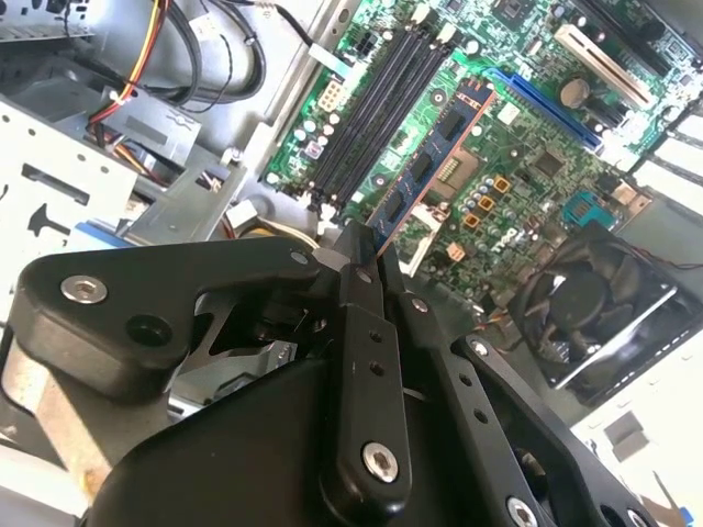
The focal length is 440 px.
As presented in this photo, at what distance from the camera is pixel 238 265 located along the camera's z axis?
0.095 metres

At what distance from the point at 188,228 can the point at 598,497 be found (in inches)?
8.73

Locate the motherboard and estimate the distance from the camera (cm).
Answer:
(528, 177), 34.2 cm

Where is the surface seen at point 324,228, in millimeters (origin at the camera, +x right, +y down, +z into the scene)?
(-22, -29, 373)

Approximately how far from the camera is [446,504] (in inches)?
2.69

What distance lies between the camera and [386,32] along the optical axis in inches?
11.12

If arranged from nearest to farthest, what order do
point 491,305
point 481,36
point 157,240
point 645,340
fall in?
1. point 157,240
2. point 645,340
3. point 481,36
4. point 491,305

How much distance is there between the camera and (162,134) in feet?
0.926

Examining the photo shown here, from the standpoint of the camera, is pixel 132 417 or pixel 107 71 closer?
pixel 132 417

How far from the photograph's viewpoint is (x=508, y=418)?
0.326 ft

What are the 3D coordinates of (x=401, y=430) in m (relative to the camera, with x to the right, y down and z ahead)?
(0.008, 0.027, 0.071)

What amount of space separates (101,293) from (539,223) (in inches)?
14.10

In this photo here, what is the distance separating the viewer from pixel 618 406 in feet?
0.840

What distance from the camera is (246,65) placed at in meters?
0.314

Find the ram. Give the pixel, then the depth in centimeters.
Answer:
[430, 158], 13.4 centimeters

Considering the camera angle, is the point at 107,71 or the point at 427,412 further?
the point at 107,71

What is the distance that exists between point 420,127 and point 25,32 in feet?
0.810

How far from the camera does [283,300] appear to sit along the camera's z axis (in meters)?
0.105

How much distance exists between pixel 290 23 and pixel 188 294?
0.261m
